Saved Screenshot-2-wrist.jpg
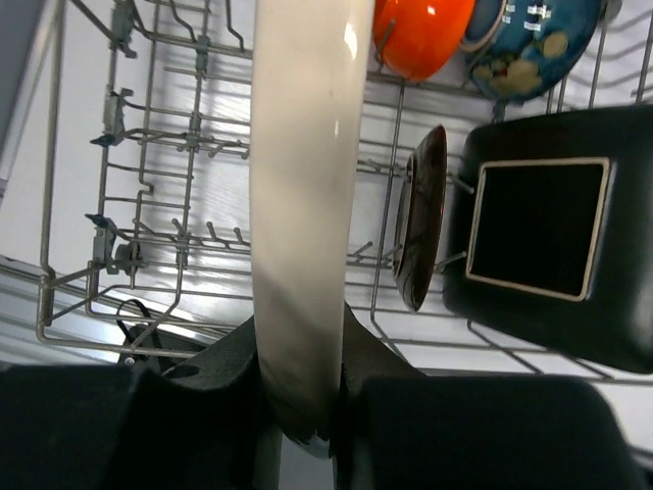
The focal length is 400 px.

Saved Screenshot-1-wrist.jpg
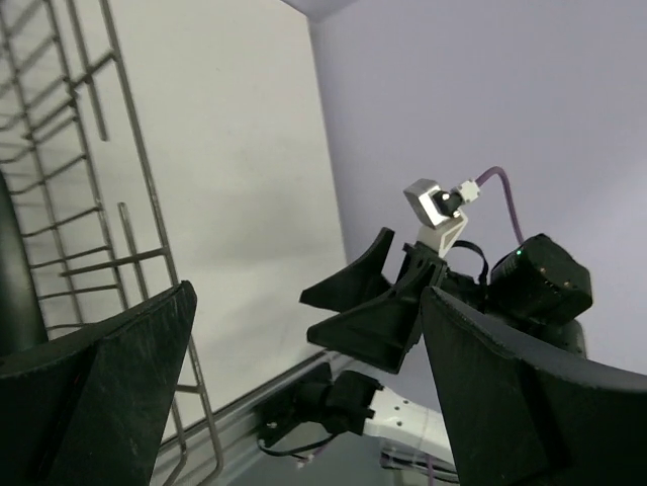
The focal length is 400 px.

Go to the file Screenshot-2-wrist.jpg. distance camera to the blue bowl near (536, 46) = 0.316 metres.
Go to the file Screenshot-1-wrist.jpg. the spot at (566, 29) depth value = 0.652 metres.
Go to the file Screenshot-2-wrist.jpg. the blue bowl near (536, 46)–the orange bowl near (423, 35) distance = 0.093 metres.
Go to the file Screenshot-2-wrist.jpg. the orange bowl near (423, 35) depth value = 0.307 metres.
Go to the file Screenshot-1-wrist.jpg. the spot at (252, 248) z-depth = 0.643 metres.
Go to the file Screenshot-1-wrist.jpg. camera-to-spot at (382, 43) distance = 0.831 metres.
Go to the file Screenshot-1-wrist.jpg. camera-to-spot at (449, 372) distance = 0.116 metres.
